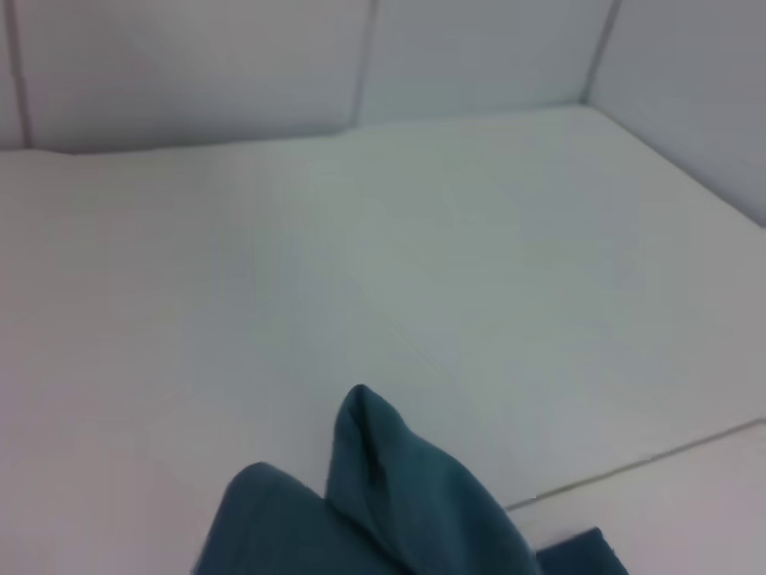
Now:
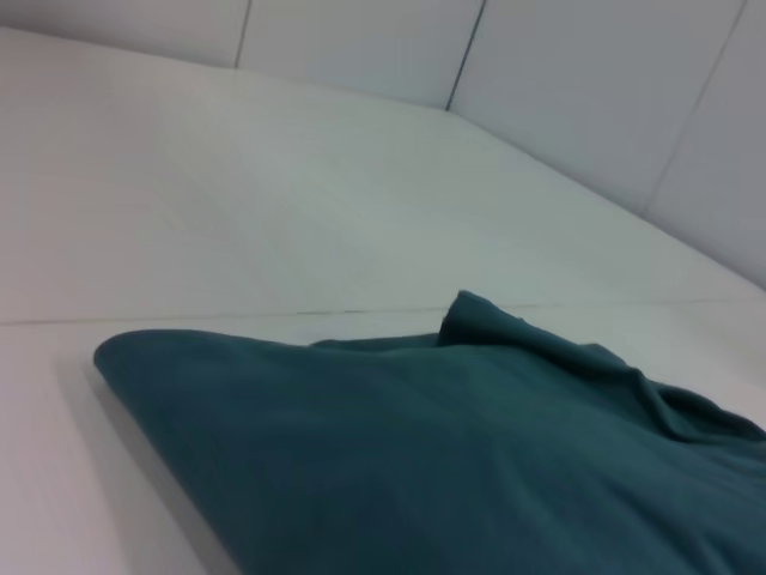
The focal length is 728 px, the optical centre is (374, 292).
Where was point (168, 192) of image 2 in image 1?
[287, 393]
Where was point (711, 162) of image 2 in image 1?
out of view
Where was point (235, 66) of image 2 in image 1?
[350, 128]
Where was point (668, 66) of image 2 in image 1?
out of view
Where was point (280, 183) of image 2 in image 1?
[389, 338]
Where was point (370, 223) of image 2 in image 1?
[474, 377]
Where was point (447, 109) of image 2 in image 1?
[583, 102]
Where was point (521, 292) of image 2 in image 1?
[622, 457]
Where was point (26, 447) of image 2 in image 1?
out of view
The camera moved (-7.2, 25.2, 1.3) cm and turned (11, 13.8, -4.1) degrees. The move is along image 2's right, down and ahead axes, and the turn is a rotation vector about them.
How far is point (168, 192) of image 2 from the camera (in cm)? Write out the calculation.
Same point in image 1: (287, 393)
Lens distortion: small
Corrected for the turn = (287, 393) rotated by (-11, -13.8, 4.1) degrees = (77, 539)
Shift in y = 539 - 192 = 347 px
Pixels from centre = 539 - 292 = 247 px
Depth = (focal length * move down - pixels from centre * move ahead) / shift = (728 * 25.2 - 247 * 1.3) / 347 = (18345.6 - 321.1) / 347 = 18024.5 / 347 = 51.9 cm
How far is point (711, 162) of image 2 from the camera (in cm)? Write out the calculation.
Same point in image 1: out of view, so can't triangulate
Estimated depth: about 87.7 cm
